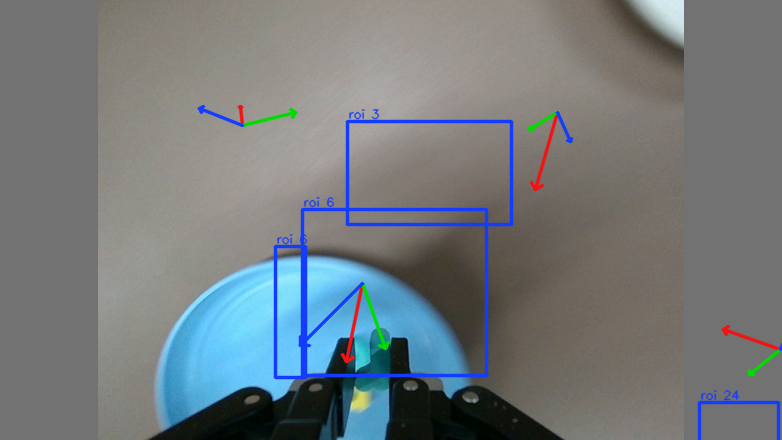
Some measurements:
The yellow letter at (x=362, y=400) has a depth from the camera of 0.24 meters.
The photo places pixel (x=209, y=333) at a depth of 0.23 meters.
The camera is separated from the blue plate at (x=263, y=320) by 0.23 meters.
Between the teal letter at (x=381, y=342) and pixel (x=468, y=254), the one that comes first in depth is the teal letter at (x=381, y=342).
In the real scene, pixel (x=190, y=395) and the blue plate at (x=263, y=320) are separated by 0.07 meters, point to point.
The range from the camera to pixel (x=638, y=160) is 0.22 meters.
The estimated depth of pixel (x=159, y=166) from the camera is 0.22 meters.
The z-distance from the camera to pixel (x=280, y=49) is 0.20 meters.
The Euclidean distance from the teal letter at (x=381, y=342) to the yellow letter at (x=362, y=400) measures 0.11 meters.
